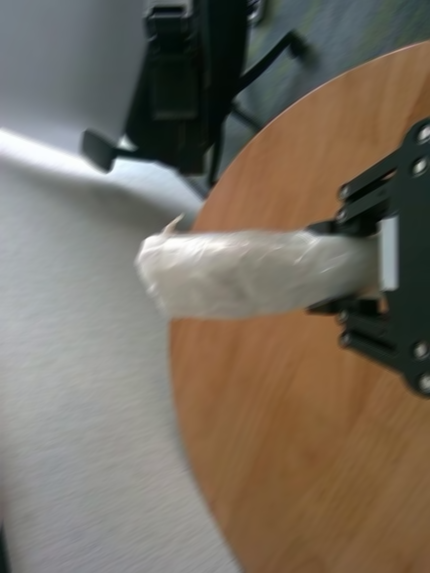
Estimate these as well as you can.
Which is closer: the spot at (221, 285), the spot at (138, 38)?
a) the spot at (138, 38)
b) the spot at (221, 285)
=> b
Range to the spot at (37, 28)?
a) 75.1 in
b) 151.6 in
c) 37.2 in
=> c
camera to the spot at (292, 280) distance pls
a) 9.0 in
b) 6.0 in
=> b
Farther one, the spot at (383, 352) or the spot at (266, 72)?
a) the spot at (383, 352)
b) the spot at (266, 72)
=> b
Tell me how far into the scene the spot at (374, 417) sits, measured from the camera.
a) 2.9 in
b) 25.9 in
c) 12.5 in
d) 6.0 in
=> c
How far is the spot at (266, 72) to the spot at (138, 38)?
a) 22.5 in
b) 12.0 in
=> a
